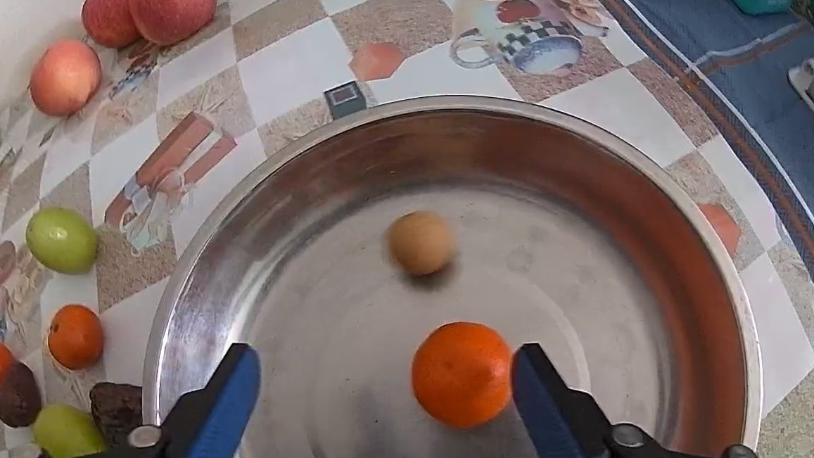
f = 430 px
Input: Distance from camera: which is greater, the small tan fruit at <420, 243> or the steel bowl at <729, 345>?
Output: Comparing how far the small tan fruit at <420, 243> and the steel bowl at <729, 345> are from the camera, the farther is the small tan fruit.
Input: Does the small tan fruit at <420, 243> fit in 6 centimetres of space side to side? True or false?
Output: true
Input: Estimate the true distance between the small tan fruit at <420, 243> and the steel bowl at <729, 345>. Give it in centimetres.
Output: In the real scene, the small tan fruit at <420, 243> and the steel bowl at <729, 345> are separated by 12.8 centimetres, point to point.
